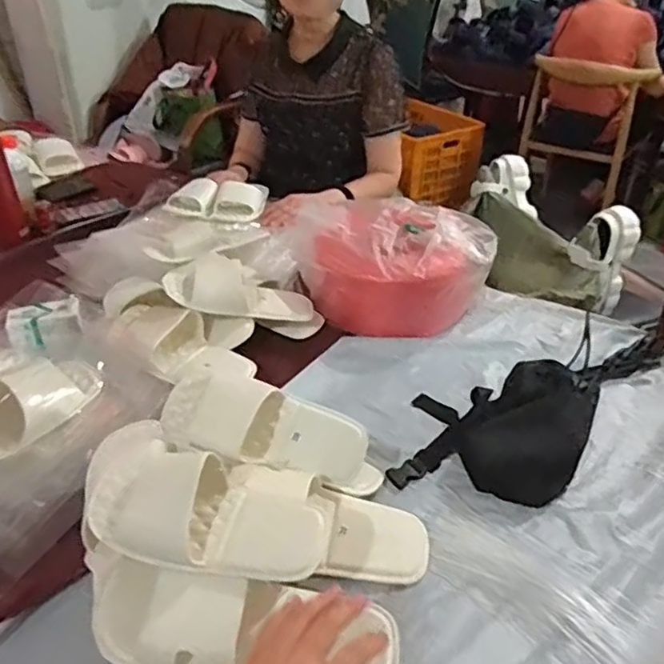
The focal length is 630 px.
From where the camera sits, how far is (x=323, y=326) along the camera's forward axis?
1041mm

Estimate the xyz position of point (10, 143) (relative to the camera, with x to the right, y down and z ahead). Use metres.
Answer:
(-0.685, -0.402, 1.345)

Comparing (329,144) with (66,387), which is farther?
(329,144)

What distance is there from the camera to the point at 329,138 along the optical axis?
1.496 m

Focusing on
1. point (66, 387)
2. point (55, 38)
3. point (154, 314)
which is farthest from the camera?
point (55, 38)

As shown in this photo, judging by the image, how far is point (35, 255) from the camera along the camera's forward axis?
1259 mm

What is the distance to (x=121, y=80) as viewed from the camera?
8.138ft

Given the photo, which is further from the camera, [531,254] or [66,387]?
[531,254]

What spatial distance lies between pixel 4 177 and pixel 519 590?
1184mm

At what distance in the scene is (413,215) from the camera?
1.120 metres

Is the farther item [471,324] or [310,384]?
[471,324]

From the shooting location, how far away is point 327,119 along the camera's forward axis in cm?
147.8

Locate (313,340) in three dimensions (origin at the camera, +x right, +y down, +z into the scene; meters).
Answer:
(-0.031, 0.014, 1.027)

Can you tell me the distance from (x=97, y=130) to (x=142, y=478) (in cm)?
230.7

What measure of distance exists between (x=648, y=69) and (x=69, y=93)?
7.323 feet

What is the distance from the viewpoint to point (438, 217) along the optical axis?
106.5 centimetres

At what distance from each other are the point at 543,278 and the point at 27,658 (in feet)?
4.060

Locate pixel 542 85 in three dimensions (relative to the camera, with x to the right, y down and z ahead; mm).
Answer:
(888, -1040, 2657)

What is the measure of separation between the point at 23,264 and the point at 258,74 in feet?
2.322

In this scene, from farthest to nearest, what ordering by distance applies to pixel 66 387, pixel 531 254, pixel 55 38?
pixel 55 38 > pixel 531 254 > pixel 66 387

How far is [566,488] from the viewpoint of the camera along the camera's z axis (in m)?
0.747

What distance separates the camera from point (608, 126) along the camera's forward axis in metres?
2.460

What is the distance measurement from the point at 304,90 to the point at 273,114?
9.2 cm
